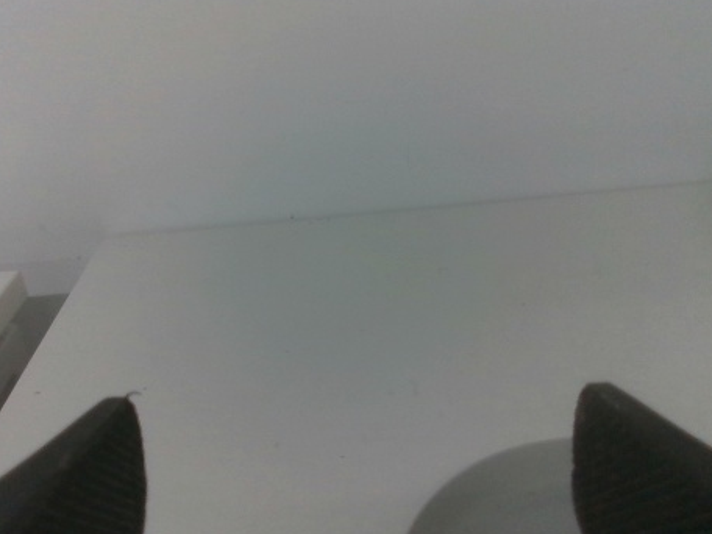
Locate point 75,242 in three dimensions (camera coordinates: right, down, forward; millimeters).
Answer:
(-261, -23, 653)

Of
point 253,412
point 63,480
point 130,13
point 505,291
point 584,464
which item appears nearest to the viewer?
point 63,480

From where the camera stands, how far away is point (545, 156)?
64.0cm

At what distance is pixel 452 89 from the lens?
23.72 inches

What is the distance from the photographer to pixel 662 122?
2.075 ft

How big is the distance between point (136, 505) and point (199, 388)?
330mm

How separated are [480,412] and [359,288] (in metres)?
0.162

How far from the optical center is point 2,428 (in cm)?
41.9

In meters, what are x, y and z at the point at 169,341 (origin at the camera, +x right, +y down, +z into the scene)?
(-0.129, 0.051, 0.485)

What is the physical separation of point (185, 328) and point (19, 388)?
0.366 ft

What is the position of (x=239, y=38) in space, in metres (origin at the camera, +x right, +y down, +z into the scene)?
(-0.094, -0.186, 0.571)

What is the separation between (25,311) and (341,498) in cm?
38.3

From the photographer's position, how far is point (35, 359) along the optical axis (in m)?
0.479

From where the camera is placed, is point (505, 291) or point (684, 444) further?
point (505, 291)

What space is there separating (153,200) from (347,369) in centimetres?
29.1

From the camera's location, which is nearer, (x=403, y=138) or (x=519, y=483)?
(x=519, y=483)

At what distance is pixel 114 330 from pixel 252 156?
20.1cm

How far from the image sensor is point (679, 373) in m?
0.415

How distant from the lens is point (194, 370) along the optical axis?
453 millimetres

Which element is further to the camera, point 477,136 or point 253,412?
point 477,136

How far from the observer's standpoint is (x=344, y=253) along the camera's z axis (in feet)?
1.920

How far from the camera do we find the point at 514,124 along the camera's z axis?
62.2 centimetres

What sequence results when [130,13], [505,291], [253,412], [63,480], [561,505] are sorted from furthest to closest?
1. [130,13]
2. [505,291]
3. [253,412]
4. [561,505]
5. [63,480]
